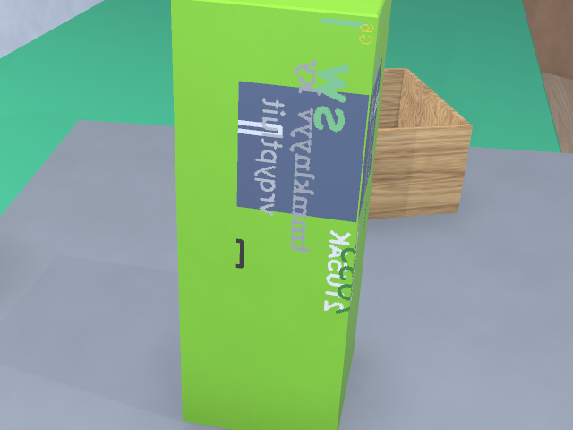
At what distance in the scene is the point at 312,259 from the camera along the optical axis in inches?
12.14

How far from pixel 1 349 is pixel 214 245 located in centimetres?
16.1

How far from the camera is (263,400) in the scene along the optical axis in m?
0.348

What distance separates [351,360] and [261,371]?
7.7 cm

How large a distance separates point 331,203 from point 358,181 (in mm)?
14

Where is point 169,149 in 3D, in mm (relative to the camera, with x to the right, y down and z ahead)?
(-96, -54, 634)

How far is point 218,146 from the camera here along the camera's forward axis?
293mm

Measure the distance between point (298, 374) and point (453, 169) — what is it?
0.253 metres

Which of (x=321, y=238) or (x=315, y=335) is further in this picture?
(x=315, y=335)

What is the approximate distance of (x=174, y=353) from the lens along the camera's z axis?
40.8 cm

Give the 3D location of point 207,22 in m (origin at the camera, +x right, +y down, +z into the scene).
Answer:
(-0.028, -0.067, 0.271)

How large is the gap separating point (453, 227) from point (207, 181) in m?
0.282

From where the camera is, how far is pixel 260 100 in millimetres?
281

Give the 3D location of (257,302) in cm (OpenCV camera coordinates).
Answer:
(-1.2, 3.6, 32.3)

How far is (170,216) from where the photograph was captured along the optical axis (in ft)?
1.760

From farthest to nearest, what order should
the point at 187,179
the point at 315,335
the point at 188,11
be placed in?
the point at 315,335 → the point at 187,179 → the point at 188,11

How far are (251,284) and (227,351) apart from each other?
38 millimetres

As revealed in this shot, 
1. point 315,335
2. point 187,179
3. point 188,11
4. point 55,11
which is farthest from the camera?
point 55,11

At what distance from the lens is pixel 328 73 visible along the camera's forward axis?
0.889 ft

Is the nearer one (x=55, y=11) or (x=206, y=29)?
(x=206, y=29)

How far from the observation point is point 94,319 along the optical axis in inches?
16.96

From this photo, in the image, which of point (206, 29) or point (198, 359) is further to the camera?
point (198, 359)

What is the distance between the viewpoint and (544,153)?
25.99 inches
